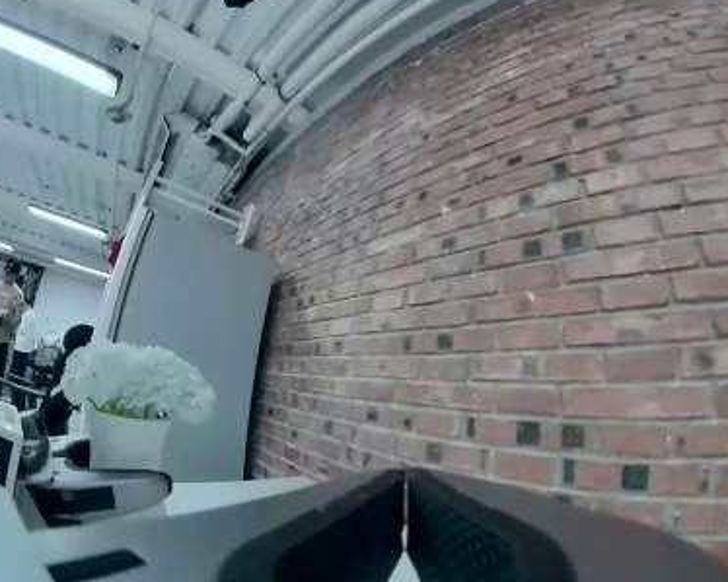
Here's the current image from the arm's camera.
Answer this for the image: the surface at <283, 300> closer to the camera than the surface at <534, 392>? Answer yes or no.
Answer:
no
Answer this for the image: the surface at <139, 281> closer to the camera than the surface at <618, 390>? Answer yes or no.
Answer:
no
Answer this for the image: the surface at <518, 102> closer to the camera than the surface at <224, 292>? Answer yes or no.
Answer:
yes
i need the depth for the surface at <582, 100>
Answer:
It's about 51.9 centimetres away.
